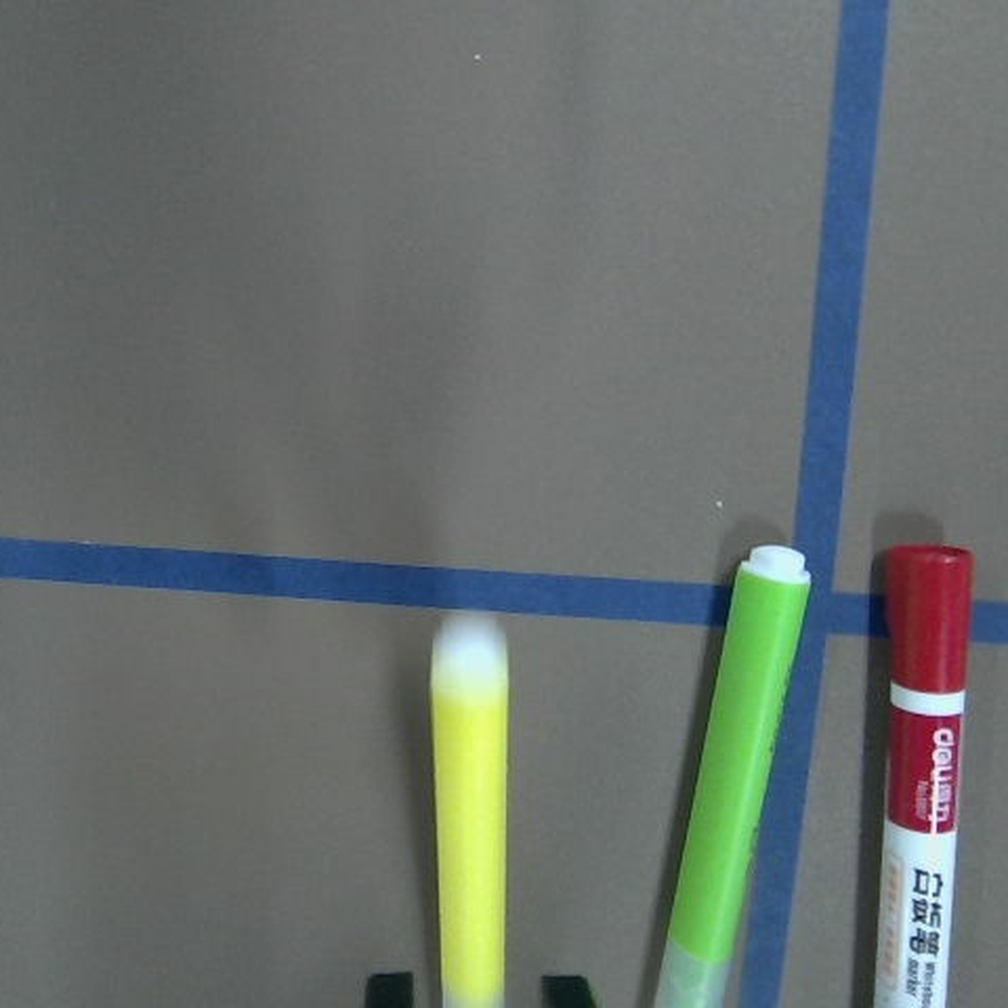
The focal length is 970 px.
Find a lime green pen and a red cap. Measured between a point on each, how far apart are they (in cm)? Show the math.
Lime green pen: pixel (771, 589), depth: about 21.6 cm
Red cap: pixel (931, 576), depth: about 21.3 cm
Gap in the image plane: about 3.4 cm
Depth gap = 21.6 - 21.3 = 0.3 cm
Total distance = sqrt(gap in the image plane^2 + depth gap^2) = sqrt(3.4^2 + 0.3^2) = 3.4 cm
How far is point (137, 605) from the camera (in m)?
0.240
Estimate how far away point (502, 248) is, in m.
0.220
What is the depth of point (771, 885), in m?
0.240
